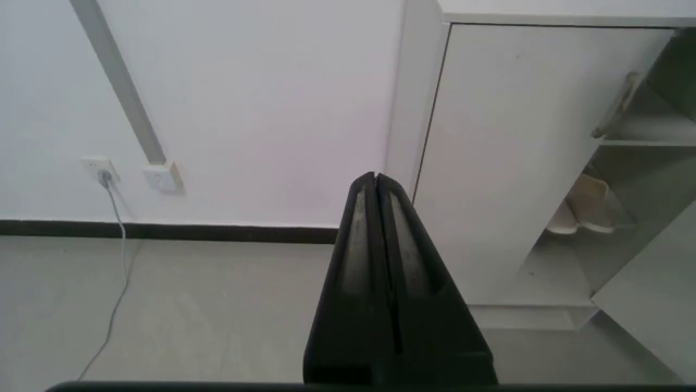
Estimate the camera's range to the white door near <522, 164>. [millimetres] Answer: ~522 mm.
From where this photo was taken, how far away is the spot at <621, 342> in millimetres? Answer: ~943 mm.
Is the spot at <432, 194> or is the spot at <617, 304> the farther one from the camera? Answer: The spot at <617, 304>.
Which lies at the greater depth: the spot at <675, 353> or the handle near <617, 103>? Answer: The spot at <675, 353>.
Which object, the spot at <446, 115> or the spot at <233, 53>, has more distance to the camera? Answer: The spot at <233, 53>.
How far off is the spot at <27, 62> from whoever took this picture in millimetres? Answer: ~728 mm.
